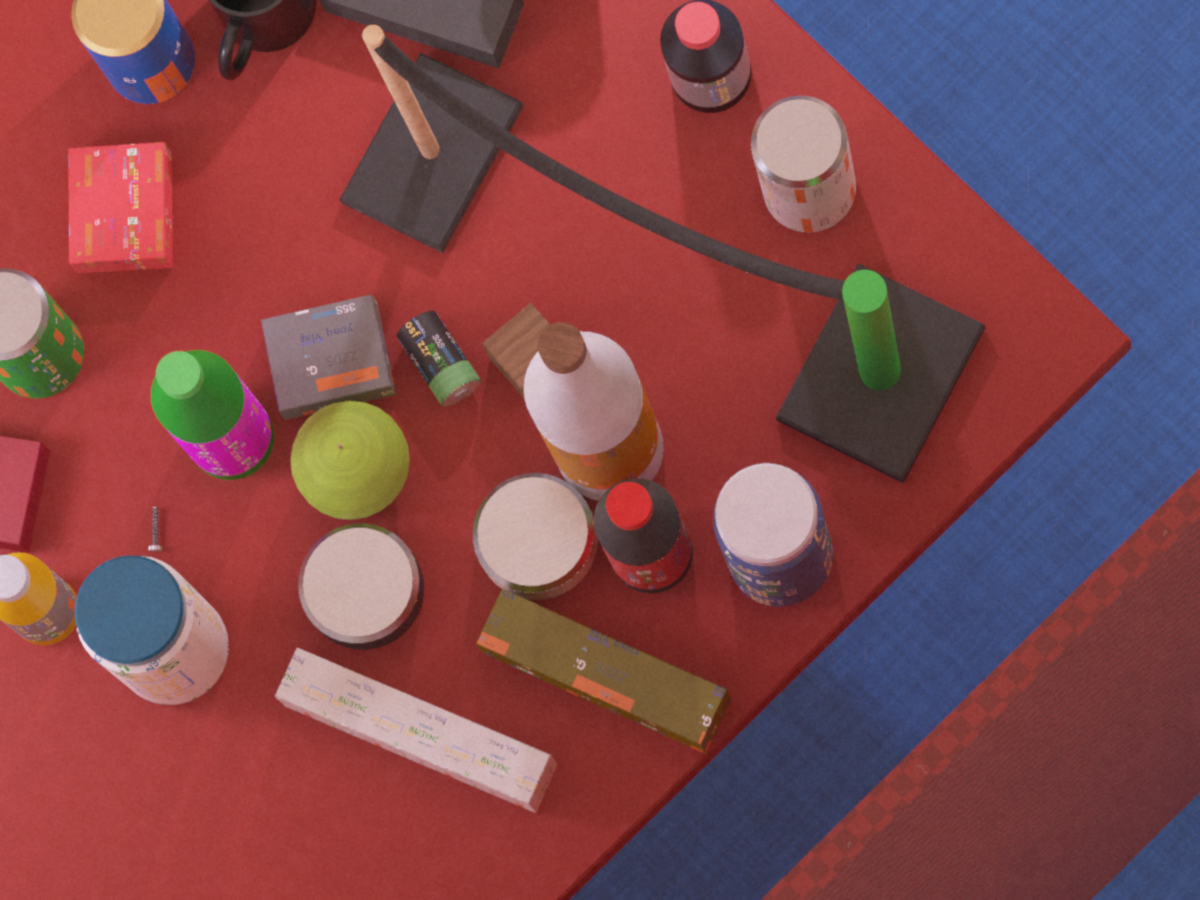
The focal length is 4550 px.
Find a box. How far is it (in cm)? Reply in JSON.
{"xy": [604, 671], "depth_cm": 313.0}
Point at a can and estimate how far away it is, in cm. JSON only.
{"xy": [804, 163], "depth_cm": 311.0}
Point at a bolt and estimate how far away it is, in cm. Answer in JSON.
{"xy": [155, 532], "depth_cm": 322.2}
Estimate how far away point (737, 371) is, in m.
3.209
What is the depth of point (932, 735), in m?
2.609
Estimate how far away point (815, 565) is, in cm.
309.1
